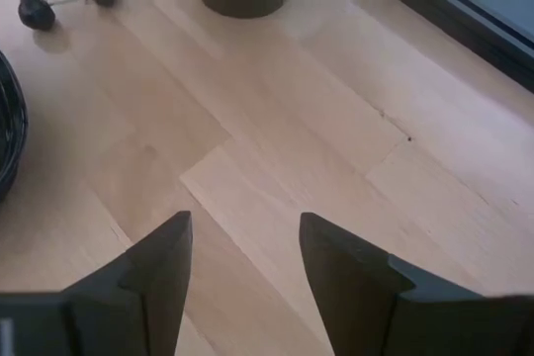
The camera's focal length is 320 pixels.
For the arm to point straight at the tray @ <509, 30>, its up/down shift in the gripper's own frame is 7.6 cm up.
Along where the gripper points, the separation between its tips and the tray @ <509, 30> is 17.1 cm.
The tray @ <509, 30> lies to the gripper's right.
